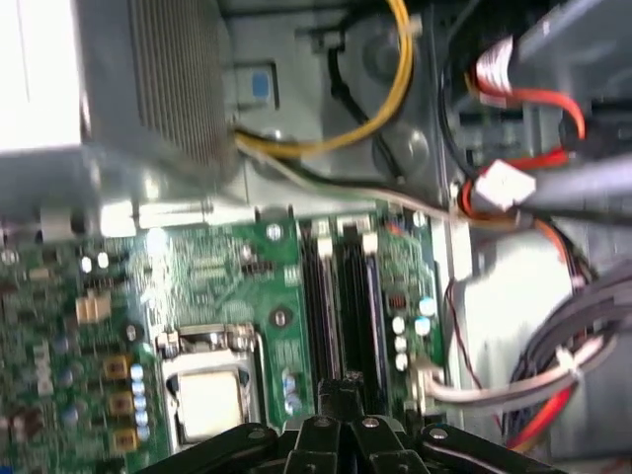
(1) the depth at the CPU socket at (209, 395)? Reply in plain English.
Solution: About 19.3 cm from the camera.
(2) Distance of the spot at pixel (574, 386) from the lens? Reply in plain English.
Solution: It's 14.6 cm away.
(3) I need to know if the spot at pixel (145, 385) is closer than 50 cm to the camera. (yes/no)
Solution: Yes.
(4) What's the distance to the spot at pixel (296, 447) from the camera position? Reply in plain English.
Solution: 9.5 cm, roughly.
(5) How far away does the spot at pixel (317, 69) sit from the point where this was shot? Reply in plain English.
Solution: Somewhere near 20.6 cm.
